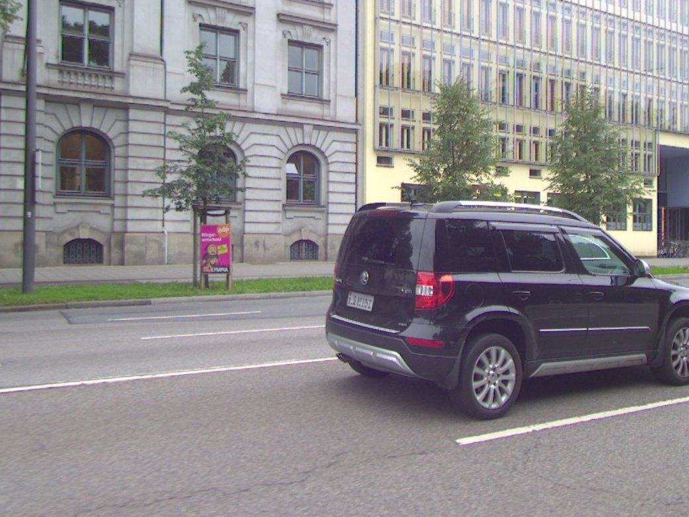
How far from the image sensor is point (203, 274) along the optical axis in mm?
17345

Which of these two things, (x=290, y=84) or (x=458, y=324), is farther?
(x=290, y=84)

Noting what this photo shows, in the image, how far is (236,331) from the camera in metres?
8.83

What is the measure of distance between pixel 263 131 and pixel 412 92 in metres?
8.15

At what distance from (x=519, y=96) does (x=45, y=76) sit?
926 inches

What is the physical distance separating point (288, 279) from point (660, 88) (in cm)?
4326

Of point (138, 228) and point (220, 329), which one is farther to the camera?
point (138, 228)

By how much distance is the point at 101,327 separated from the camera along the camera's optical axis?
9477 millimetres

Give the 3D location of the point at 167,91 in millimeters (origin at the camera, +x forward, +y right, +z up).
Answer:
(24903, -6876, 6231)

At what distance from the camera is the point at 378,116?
30163 mm

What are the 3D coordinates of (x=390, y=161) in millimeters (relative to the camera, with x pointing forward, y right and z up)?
(30605, 2127, 4393)

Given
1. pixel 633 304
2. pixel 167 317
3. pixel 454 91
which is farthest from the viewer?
pixel 454 91

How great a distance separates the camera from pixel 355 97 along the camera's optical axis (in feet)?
97.6

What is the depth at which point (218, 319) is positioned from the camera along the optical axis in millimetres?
10574

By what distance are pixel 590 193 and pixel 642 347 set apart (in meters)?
19.4

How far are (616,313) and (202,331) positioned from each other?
5261 millimetres

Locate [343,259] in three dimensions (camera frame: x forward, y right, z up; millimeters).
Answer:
(4475, -13, -3)

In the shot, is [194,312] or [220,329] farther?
[194,312]

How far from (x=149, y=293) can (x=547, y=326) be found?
36.3 ft

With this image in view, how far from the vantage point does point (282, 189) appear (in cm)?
2802

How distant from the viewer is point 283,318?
16.5 feet

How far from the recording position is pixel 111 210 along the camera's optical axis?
78.5ft

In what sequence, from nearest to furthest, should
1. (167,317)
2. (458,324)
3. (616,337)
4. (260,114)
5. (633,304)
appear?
1. (458,324)
2. (616,337)
3. (633,304)
4. (167,317)
5. (260,114)
